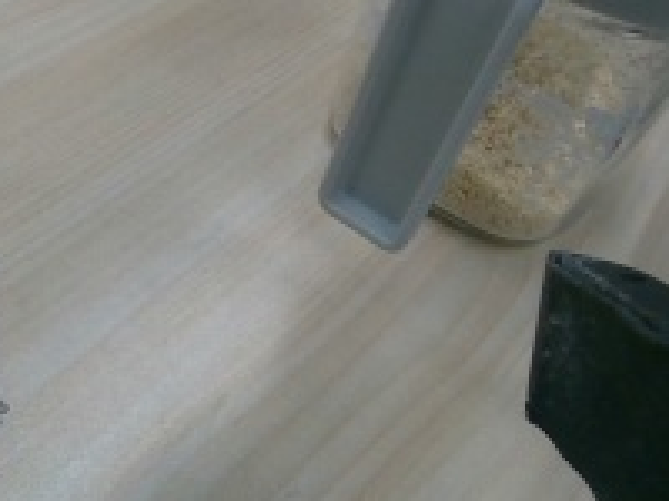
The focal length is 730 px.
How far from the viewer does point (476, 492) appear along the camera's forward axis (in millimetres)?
155

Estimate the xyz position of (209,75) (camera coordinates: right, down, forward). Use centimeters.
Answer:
(-3.8, -5.3, 21.6)

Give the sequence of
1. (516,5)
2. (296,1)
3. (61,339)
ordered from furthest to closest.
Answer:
1. (296,1)
2. (61,339)
3. (516,5)

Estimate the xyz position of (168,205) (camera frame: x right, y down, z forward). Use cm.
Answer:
(-4.2, -1.1, 18.0)

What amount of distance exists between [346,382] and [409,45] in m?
0.073

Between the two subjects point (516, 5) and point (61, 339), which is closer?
point (516, 5)

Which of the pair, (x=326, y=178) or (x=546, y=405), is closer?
(x=546, y=405)

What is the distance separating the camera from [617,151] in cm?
18.0

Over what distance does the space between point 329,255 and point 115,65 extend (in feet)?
0.289

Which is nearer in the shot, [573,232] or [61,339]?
[61,339]

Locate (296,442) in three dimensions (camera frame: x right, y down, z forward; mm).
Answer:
(-8, 40, 151)

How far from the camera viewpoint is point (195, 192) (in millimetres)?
186

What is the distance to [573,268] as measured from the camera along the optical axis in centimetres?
9.6

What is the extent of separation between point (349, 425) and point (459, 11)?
3.34 inches

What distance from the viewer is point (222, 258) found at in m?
0.175

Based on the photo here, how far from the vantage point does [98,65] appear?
206mm

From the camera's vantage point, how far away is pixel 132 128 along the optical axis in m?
0.194

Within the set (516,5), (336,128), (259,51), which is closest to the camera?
(516,5)

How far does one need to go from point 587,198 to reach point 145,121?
0.120m

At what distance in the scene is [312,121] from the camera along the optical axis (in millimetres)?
214

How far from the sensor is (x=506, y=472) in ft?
0.526

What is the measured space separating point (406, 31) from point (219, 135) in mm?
81
